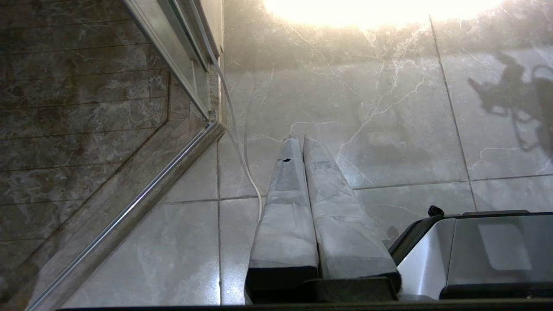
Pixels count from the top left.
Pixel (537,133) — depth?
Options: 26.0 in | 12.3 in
26.0 in
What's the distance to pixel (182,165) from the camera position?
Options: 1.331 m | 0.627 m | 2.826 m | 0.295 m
0.627 m
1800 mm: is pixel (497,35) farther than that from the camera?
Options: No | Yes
No
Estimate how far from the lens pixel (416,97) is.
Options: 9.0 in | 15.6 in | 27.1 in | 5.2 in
27.1 in
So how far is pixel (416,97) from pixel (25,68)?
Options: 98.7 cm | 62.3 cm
98.7 cm
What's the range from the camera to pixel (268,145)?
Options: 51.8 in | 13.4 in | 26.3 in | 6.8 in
26.3 in
